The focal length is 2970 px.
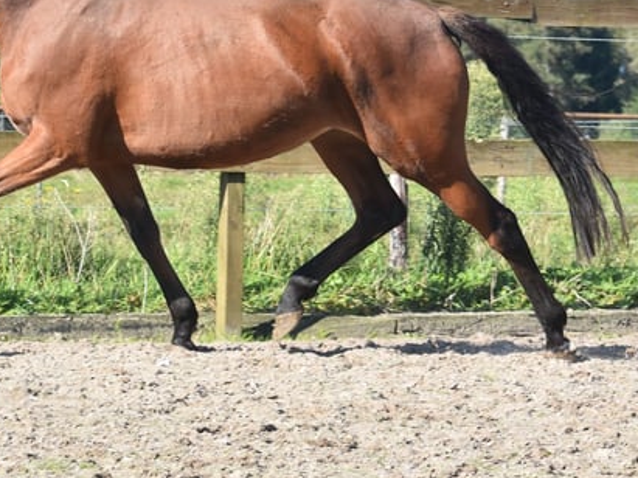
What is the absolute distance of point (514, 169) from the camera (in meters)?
15.2

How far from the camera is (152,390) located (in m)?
11.0

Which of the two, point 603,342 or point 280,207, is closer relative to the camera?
point 603,342

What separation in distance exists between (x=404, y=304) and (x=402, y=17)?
3259 millimetres

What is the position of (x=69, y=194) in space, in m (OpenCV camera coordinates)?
(-1.87, -0.33, 22.24)

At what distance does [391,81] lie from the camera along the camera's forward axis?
501 inches

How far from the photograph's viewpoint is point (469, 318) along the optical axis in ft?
50.2

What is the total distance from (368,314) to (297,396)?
15.1 feet

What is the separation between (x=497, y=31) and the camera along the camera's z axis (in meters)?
13.3

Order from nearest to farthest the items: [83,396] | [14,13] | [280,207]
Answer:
[83,396] < [14,13] < [280,207]

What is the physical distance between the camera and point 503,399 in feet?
36.5

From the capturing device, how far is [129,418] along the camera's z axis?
1017 centimetres

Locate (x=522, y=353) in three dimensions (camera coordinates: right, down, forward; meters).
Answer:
(0.93, 0.52, 13.59)

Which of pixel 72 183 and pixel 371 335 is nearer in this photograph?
pixel 371 335

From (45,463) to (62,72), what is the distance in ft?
13.4

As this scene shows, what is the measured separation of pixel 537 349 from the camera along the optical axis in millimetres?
13857

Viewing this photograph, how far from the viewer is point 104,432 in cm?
981

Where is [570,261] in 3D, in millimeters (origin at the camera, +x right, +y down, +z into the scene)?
(1547, 138, 18262)

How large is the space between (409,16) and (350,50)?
329mm

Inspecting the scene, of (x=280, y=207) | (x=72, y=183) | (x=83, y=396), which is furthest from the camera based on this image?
(x=72, y=183)

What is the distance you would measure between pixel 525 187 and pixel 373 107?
11.9 metres

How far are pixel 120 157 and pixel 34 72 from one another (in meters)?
0.59

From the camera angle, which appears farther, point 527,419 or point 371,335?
point 371,335
